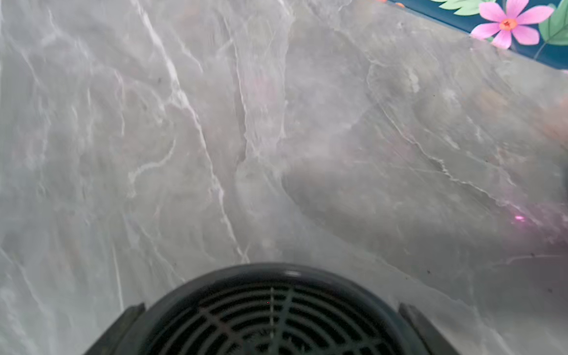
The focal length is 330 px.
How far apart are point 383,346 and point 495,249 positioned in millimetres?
193

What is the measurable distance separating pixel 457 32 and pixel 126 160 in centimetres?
31.1

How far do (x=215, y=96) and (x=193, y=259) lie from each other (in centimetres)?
11.5

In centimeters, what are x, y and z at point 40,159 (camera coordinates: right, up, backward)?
(-16.6, 1.2, -22.0)

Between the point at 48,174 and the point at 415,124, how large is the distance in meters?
0.268

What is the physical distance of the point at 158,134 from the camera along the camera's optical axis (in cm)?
23.6

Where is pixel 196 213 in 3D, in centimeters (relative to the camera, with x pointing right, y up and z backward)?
(-5.8, -2.1, -21.8)

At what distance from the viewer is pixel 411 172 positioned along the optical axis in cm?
24.4

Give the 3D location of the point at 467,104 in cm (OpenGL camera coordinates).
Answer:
(15.2, 5.8, -27.1)

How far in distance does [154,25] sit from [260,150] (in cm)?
14.8

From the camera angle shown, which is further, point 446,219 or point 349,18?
point 349,18

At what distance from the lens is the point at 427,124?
0.859 ft

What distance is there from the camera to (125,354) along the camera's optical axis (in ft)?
0.232

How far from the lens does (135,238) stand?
208 millimetres

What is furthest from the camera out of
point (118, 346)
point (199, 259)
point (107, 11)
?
point (107, 11)

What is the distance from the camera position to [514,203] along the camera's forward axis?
243mm

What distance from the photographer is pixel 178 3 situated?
28.7cm

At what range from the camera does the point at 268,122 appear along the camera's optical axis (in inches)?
9.76

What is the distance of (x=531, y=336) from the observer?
211 millimetres

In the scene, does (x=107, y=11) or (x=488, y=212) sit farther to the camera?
(x=107, y=11)

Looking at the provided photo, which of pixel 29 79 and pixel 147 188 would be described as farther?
pixel 29 79

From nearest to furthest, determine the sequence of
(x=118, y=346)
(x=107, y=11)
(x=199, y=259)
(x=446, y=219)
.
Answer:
(x=118, y=346) < (x=199, y=259) < (x=446, y=219) < (x=107, y=11)

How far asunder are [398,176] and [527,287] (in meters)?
0.100
